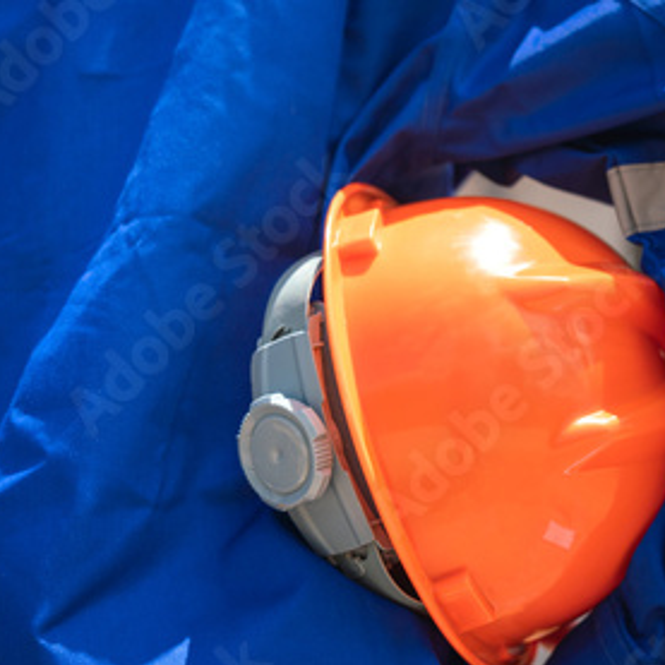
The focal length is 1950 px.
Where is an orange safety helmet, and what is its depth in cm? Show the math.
Pixel: (466, 411)
Edges: (342, 190), (586, 608)
Apparent size = √((586 − 342)² + (608 − 190)²) = 484 px
Physical size ≈ 21.7 cm
Distance = focal length × physical size ÷ apparent size = 1950 × 21.7 ÷ 484 = 87.4 cm
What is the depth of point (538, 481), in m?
0.875
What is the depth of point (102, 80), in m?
0.922
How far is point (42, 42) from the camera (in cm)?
92.2
